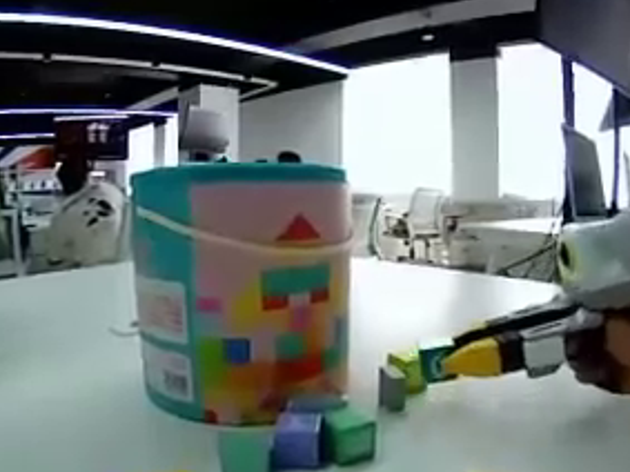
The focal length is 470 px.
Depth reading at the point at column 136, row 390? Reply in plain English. 41 cm.
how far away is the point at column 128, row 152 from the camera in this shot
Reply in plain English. It's about 345 cm away.
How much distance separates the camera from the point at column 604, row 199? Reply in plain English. 116 cm or so.
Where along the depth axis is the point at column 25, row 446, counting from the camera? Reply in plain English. 28 cm from the camera.
